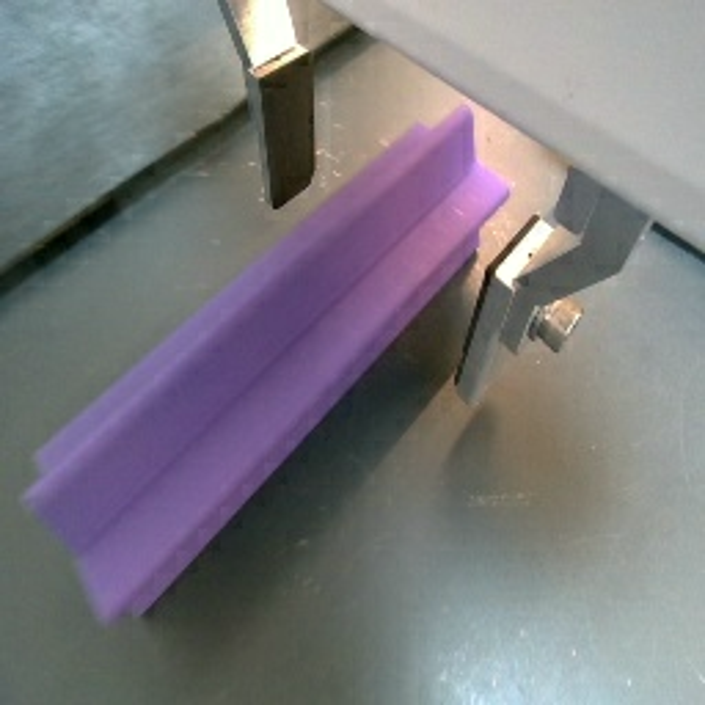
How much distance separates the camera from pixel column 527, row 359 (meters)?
0.149 m.
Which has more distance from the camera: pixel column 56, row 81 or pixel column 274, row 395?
Pixel column 56, row 81.
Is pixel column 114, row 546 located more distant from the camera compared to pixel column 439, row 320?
No.
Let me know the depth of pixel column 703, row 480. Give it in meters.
0.127 m.
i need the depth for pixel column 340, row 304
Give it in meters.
0.128 m.
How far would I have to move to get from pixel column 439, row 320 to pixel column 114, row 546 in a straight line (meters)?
0.114 m.
